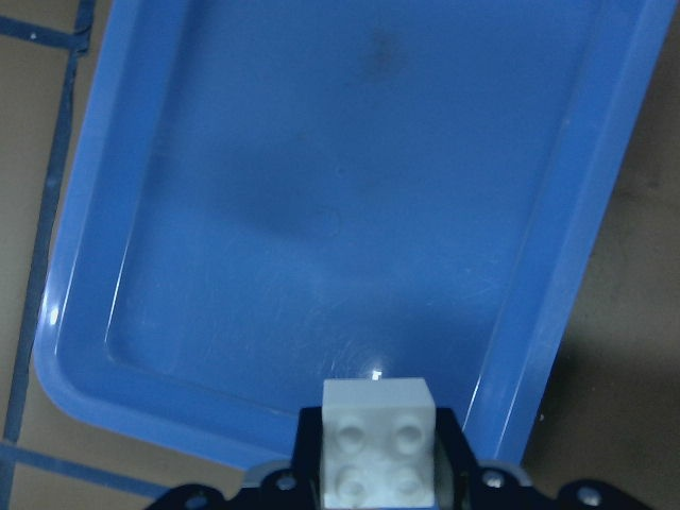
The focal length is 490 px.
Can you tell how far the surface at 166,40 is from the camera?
about 243 millimeters
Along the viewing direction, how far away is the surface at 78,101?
about 244 millimeters
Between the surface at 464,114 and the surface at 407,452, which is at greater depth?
the surface at 464,114
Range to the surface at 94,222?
about 241 millimeters
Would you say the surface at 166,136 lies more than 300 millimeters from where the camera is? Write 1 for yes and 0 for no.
0
